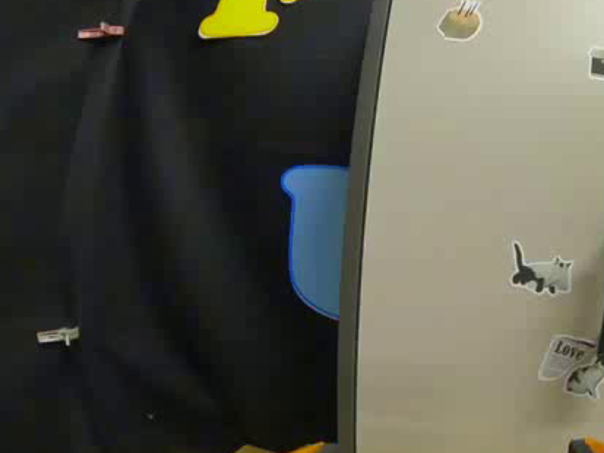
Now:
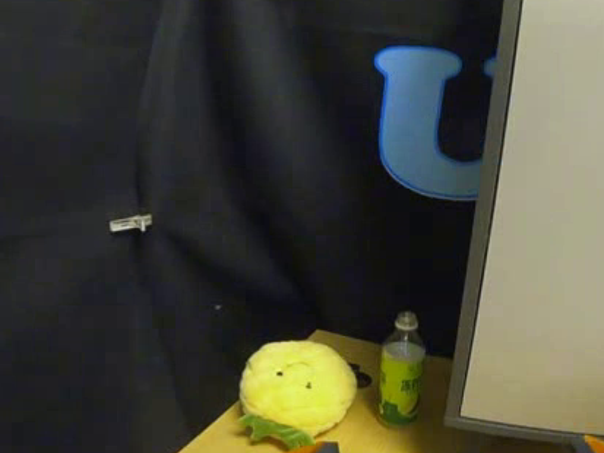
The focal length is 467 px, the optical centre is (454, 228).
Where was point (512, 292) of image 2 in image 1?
[387, 442]
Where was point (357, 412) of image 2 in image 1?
out of view
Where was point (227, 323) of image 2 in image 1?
[157, 433]
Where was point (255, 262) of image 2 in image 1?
[178, 376]
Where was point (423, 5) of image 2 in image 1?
[329, 117]
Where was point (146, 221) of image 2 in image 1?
[73, 334]
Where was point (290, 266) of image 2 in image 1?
[209, 383]
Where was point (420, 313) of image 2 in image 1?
hidden
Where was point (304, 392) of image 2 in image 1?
out of view
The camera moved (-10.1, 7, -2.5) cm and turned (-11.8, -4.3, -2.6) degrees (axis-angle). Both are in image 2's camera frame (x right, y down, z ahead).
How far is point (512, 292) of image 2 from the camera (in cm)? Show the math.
Match in image 1: (387, 442)
Lens distortion: too large to triangulate
Depth by eye: about 47.9 cm
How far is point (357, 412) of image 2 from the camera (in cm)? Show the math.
Match in image 1: out of view, so can't triangulate
Depth by eye: about 69.7 cm
